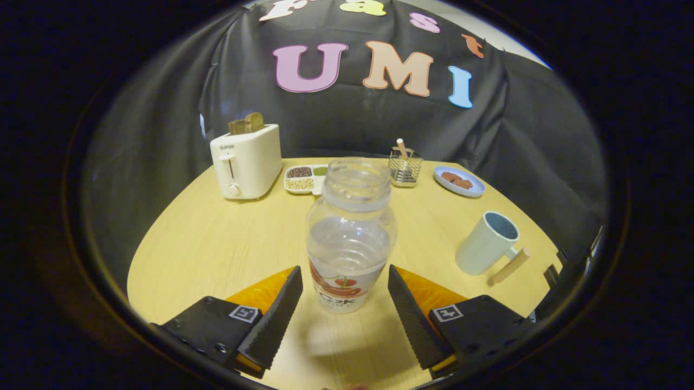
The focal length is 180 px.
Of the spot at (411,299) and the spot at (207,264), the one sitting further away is the spot at (207,264).
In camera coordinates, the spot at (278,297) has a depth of nine centimetres.
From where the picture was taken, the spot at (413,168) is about forty-six centimetres away.
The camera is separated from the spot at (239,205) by thirty-four centimetres.
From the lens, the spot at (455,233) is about thirty-three centimetres away.
